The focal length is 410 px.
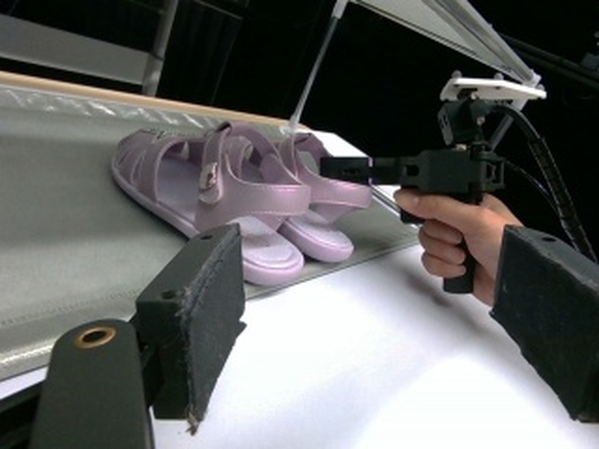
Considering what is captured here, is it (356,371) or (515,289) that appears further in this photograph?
(356,371)

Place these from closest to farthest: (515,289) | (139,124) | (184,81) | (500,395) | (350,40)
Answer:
1. (515,289)
2. (500,395)
3. (139,124)
4. (350,40)
5. (184,81)

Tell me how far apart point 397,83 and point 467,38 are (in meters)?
1.177

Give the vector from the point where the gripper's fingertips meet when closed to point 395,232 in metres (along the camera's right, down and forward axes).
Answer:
(0.082, 0.001, 0.309)

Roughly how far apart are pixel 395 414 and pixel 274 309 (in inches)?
3.60

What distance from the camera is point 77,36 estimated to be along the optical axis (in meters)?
1.607

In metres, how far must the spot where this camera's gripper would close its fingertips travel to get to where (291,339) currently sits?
0.138

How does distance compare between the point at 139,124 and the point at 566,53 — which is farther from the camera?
the point at 566,53

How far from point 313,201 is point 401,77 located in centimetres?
124.9

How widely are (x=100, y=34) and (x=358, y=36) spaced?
1.060m

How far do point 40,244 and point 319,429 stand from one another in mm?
169

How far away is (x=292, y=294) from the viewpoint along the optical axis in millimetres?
271

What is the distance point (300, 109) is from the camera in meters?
0.571

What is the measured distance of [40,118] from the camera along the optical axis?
13.03 inches

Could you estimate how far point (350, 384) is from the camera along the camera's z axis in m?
0.221

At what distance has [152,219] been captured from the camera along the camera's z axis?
0.904 feet

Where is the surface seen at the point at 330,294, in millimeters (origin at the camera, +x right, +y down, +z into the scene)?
(23, 50, 287)

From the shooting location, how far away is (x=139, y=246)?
0.817 ft

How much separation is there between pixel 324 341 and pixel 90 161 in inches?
8.32

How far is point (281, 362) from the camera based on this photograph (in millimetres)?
217

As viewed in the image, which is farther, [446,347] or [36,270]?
[446,347]

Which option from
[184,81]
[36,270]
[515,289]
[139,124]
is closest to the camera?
[515,289]

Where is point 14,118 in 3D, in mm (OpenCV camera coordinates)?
(-208, -77, 315)

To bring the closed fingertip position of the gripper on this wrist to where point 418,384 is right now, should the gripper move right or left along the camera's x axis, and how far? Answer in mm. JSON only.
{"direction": "right", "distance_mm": 53}

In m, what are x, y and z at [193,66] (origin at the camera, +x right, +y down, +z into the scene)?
(-0.476, -0.720, 1.894)

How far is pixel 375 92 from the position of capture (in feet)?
4.807

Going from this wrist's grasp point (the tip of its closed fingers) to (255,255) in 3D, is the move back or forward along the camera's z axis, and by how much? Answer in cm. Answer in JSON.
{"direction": "forward", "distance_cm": 13.5}
